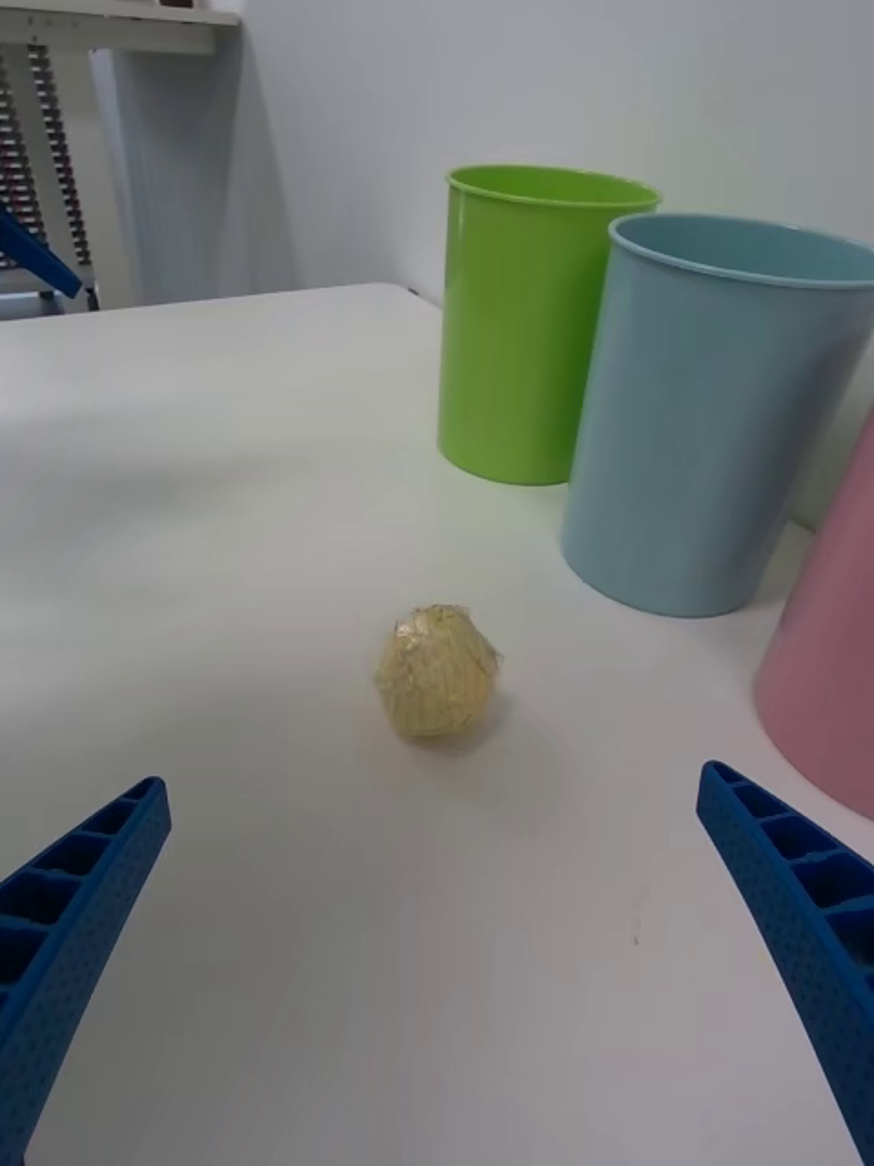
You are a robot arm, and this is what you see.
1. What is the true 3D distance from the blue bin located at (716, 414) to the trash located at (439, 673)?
0.205 meters
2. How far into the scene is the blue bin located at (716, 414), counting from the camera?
0.384 meters
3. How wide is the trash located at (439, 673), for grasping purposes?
0.063 meters
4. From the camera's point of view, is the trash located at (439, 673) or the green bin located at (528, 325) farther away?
the green bin
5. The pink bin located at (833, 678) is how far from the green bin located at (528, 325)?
0.323 meters
